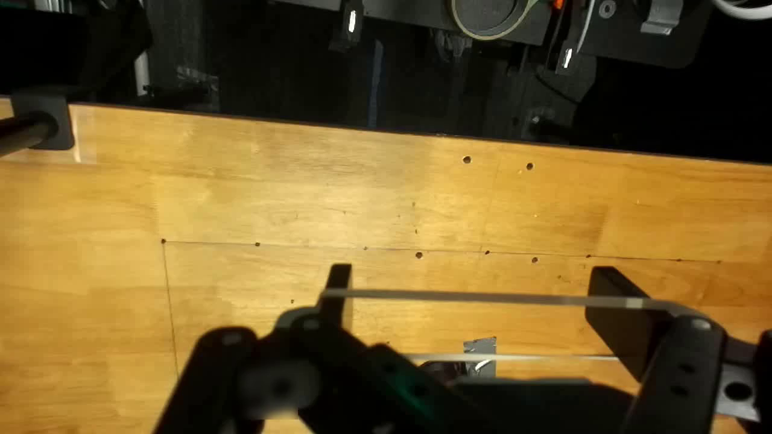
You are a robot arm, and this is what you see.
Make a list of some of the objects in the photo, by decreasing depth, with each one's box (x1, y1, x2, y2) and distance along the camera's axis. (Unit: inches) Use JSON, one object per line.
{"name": "gray tape piece", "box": [463, 337, 496, 378], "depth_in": 25.3}
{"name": "black metal bracket", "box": [10, 87, 74, 150], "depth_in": 17.4}
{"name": "black clamp", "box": [0, 87, 74, 155], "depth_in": 17.1}

